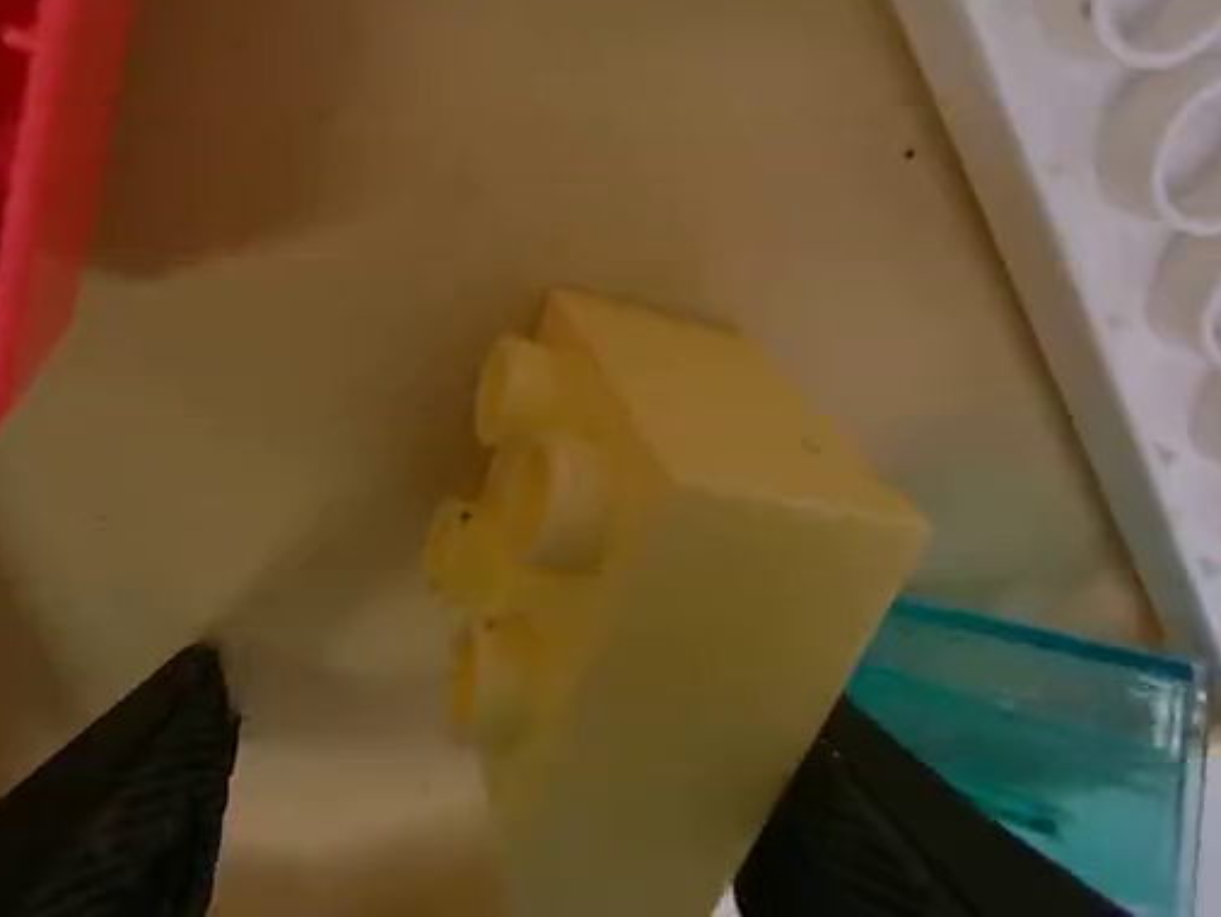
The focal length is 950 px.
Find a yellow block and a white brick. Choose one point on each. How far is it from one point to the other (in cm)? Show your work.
Yellow block: at (696, 558), depth ≈ 6.0 cm
White brick: at (1106, 170), depth ≈ 7.2 cm
Difference across the image ≈ 4.4 cm
Depth difference = 7.2 - 6.0 = 1.2 cm
Total distance = sqrt(difference across the image^2 + depth difference^2) = sqrt(4.4^2 + 1.2^2) = 4.6 cm
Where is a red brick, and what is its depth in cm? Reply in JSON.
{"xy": [47, 121], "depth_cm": 5.1}
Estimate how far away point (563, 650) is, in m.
0.07
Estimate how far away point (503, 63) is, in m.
0.07
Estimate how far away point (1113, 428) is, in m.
0.09
